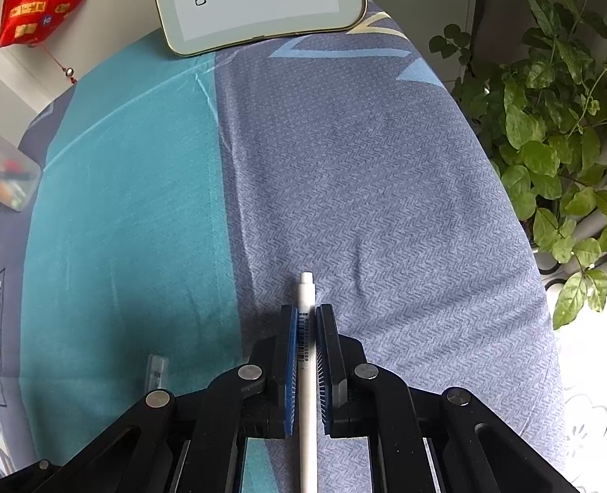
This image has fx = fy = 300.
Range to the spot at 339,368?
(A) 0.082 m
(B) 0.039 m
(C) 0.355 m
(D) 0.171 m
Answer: (A)
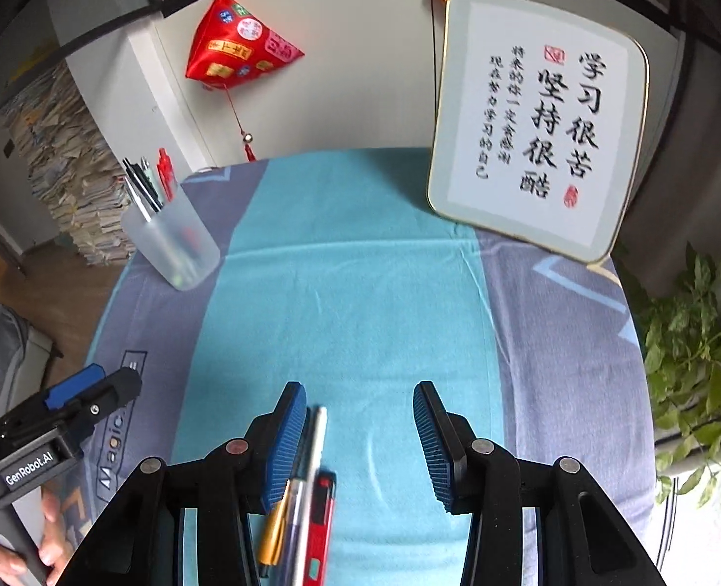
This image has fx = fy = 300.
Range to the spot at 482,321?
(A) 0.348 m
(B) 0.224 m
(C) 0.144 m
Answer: (B)
